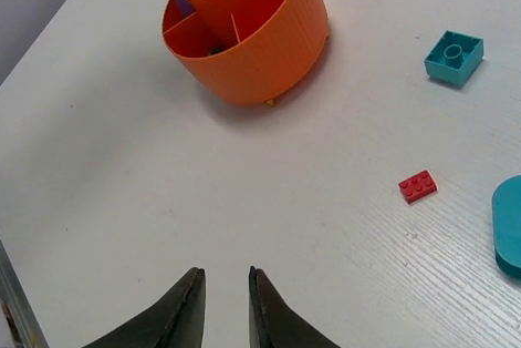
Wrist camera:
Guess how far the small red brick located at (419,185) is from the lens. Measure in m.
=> Around 0.334 meters.
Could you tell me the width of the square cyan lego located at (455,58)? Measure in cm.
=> That'd be about 3.6 centimeters.
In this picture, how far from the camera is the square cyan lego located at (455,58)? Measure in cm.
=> 34.1 centimeters from the camera.
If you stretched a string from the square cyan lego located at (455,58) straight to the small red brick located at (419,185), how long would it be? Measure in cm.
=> 10.7 centimeters or so.
